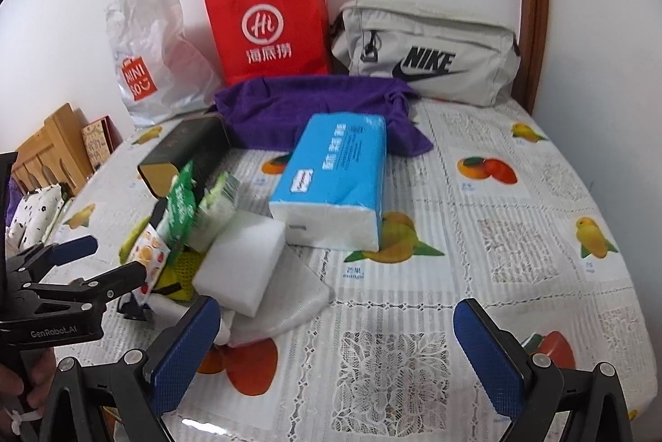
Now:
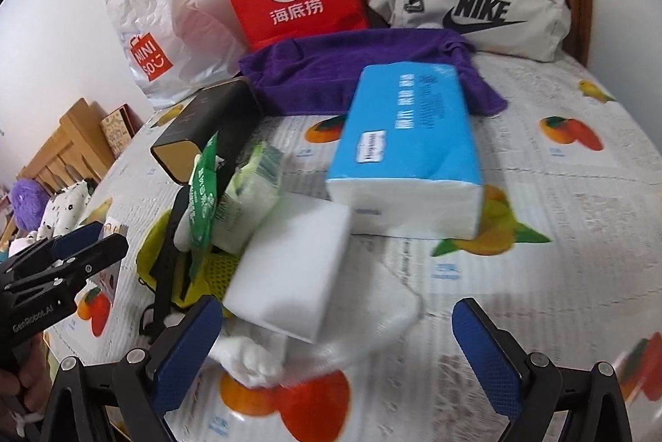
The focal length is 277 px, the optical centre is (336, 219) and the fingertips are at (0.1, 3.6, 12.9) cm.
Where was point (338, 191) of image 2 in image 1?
[277, 211]
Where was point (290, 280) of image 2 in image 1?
[239, 274]
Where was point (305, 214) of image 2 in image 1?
[253, 226]
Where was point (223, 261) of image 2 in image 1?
[188, 257]
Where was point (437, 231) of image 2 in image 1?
[349, 245]
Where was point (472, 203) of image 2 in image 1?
[371, 223]
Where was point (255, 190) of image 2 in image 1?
[220, 207]
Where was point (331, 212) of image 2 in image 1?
[272, 226]
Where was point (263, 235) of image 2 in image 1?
[223, 240]
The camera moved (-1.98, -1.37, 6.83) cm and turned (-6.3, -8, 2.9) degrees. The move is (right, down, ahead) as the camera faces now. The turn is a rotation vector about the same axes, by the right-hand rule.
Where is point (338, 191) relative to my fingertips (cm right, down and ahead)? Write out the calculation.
Same point in image 1: (277, 211)
Lens distortion: too large to triangulate
Estimated depth ≈ 15.8 cm
Right of the camera = (x - centre x) × depth / focal length = (338 - 336) × 15.8 / 277 = 0.1 cm
Down from the camera = (y - centre y) × depth / focal length = (191 - 219) × 15.8 / 277 = -1.6 cm
Offset = (right, down, depth) - fingertips = (0.1, -1.6, 15.8) - (0.1, 3.6, 12.9) = (0.0, -5.2, 2.9) cm
Between the fingers? no
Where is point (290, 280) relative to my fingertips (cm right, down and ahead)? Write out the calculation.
Same point in image 1: (239, 274)
Lens distortion: too large to triangulate
Estimated depth ≈ 13.9 cm
Right of the camera = (x - centre x) × depth / focal length = (290 - 336) × 13.9 / 277 = -2.3 cm
Down from the camera = (y - centre y) × depth / focal length = (280 - 219) × 13.9 / 277 = 3.1 cm
Offset = (right, down, depth) - fingertips = (-2.3, 3.1, 13.9) - (0.1, 3.6, 12.9) = (-2.4, -0.5, 1.0) cm
Between the fingers? maybe
